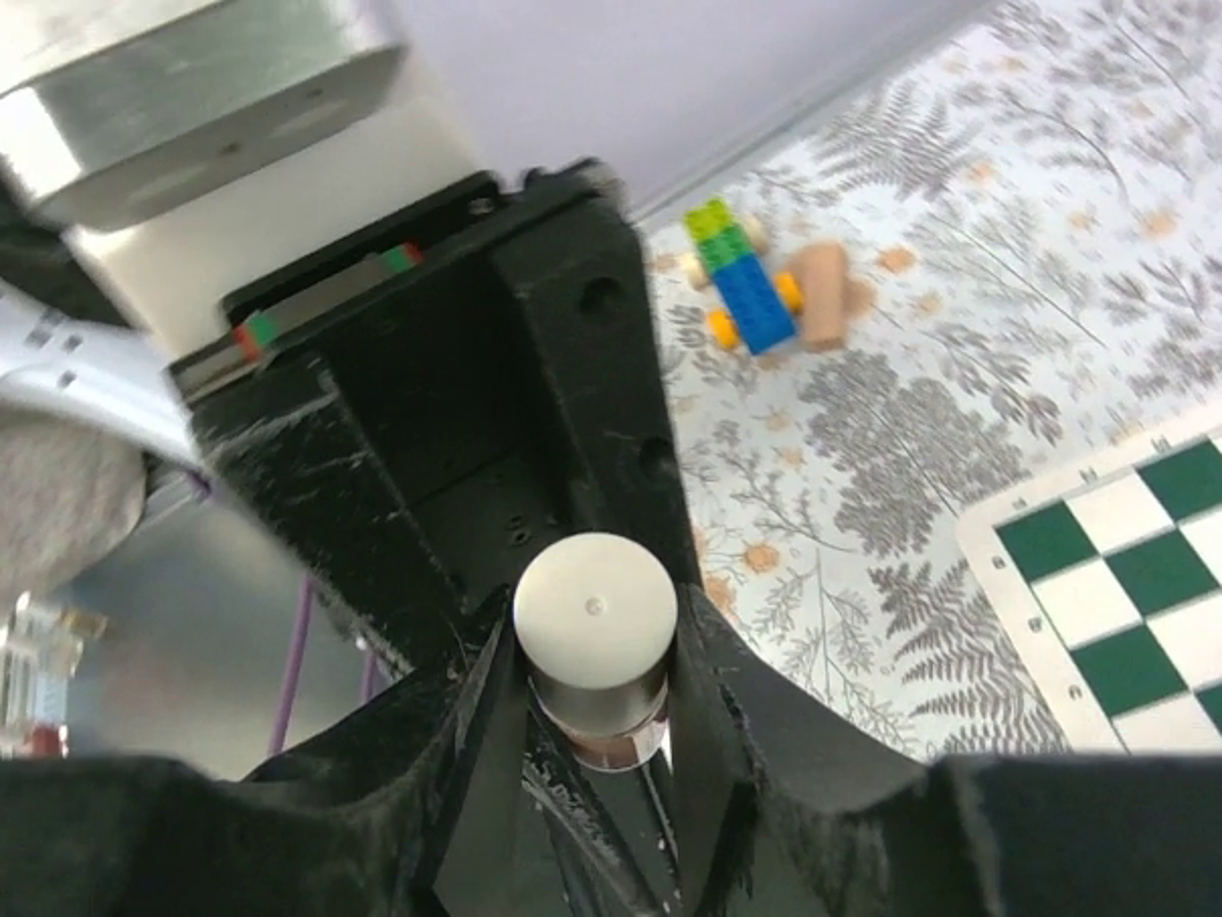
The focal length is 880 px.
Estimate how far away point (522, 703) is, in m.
0.120
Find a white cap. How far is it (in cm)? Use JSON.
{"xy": [595, 592], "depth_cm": 12.4}
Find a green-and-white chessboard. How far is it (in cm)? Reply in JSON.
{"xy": [1214, 577], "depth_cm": 40.9}
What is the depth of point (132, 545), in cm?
79.7
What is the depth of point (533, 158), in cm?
71.0
